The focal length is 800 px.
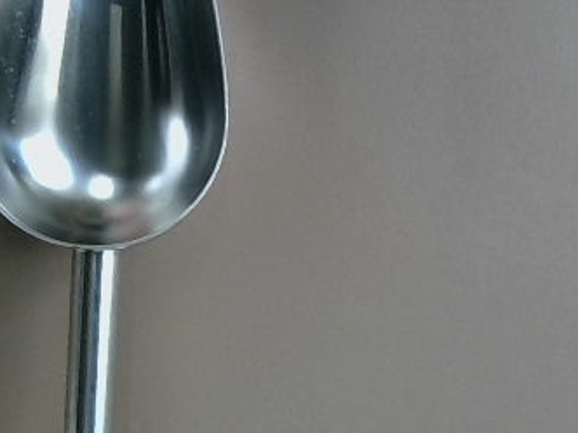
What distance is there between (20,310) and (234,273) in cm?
9.5

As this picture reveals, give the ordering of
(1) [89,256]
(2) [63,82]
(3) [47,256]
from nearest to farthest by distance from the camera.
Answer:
(1) [89,256]
(2) [63,82]
(3) [47,256]

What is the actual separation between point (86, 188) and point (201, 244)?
0.180ft

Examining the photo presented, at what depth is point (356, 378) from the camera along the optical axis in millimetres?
355

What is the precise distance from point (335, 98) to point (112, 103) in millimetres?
92

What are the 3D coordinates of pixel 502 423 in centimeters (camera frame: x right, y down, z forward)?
(9.6, 9.3, 35.8)

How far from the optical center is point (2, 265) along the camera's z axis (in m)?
0.348

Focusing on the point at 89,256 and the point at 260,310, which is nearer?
the point at 89,256

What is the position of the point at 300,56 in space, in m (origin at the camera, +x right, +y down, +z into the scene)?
(0.005, -0.066, 0.343)

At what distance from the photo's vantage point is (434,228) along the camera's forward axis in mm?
350

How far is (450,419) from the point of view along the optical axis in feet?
1.173

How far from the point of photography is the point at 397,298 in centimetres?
35.2

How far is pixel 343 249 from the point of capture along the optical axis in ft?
1.148

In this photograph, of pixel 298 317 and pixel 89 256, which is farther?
pixel 298 317

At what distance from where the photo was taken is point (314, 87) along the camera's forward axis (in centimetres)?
34.4

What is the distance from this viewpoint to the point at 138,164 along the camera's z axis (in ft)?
1.078

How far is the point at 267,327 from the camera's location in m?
0.352

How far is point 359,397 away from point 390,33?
0.157m

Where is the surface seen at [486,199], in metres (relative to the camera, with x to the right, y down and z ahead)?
(0.085, -0.007, 0.349)

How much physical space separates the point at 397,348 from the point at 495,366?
4.4 centimetres

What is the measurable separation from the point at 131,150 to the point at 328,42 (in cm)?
9.3

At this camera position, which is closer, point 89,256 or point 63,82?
point 89,256

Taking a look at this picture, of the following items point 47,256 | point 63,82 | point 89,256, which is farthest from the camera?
point 47,256
